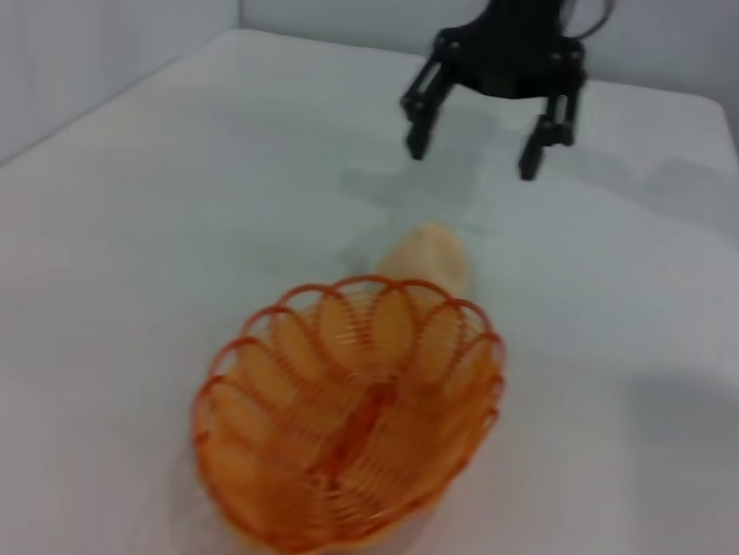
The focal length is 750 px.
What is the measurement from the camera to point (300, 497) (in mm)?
337

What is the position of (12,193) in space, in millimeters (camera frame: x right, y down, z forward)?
(-268, -63, 562)

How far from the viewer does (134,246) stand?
516mm

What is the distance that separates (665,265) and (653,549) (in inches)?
9.98

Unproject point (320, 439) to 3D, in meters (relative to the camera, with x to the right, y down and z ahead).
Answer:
(-0.024, 0.080, 0.369)

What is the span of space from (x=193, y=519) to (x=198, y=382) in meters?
0.090

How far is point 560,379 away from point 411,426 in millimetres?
104

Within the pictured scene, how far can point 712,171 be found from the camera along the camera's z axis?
2.232ft

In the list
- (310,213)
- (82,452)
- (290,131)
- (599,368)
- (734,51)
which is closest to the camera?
(82,452)

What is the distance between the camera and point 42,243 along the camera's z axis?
1.680 ft

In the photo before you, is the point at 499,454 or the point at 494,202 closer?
the point at 499,454

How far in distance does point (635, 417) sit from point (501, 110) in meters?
0.437

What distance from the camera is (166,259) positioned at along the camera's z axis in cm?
50.7

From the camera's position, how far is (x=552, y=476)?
14.74 inches

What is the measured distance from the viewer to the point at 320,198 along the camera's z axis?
59.2 cm

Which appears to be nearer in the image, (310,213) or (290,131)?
(310,213)

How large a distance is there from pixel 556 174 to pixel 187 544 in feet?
1.503

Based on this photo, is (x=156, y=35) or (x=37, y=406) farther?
(x=156, y=35)

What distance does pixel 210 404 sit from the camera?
0.338 metres

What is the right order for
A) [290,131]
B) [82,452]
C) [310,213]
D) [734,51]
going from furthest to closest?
[734,51] > [290,131] > [310,213] > [82,452]

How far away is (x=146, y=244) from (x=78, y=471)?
0.661 feet

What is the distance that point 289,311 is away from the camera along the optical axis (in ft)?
1.285

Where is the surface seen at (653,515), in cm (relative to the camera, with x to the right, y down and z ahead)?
(13.4, 11.2, 36.0)
